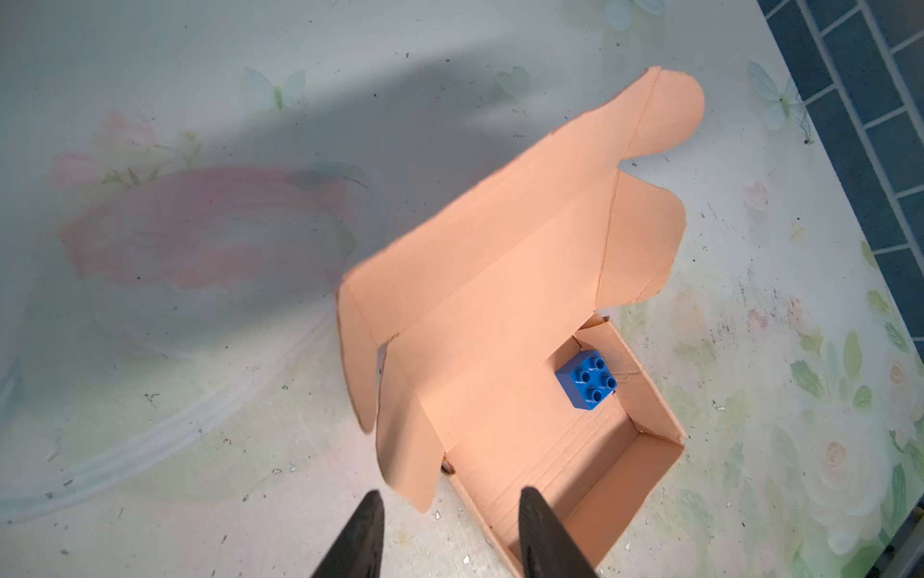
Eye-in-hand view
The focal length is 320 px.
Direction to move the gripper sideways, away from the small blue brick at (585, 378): left.
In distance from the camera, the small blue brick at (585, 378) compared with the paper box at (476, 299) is farther.
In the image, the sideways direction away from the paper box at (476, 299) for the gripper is left.
